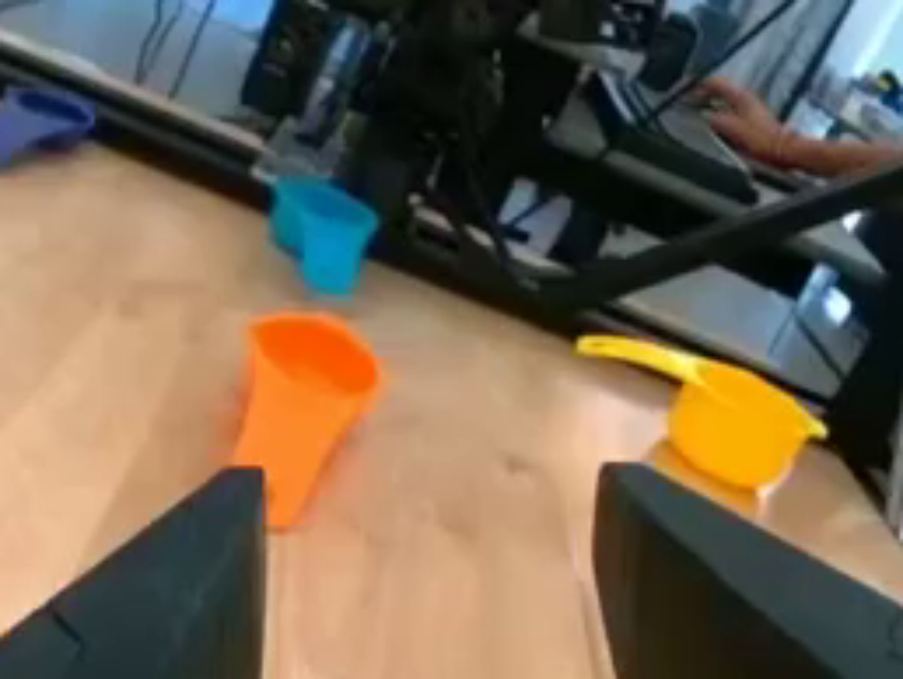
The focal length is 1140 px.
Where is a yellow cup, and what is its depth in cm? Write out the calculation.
Pixel: (743, 432)
Endpoints: (670, 442), (715, 363)
Apparent span = sqrt((715 - 670)^2 + (442 - 363)^2) = 91 px
Physical span: about 5.5 cm
Depth = focal length * physical span / apparent span = 1140 * 5.5 / 91 = 68.9 cm
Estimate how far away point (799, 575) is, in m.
0.079
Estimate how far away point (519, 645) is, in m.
0.419
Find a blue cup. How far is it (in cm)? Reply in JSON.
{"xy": [323, 222], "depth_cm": 65.9}
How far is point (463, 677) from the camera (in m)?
0.388
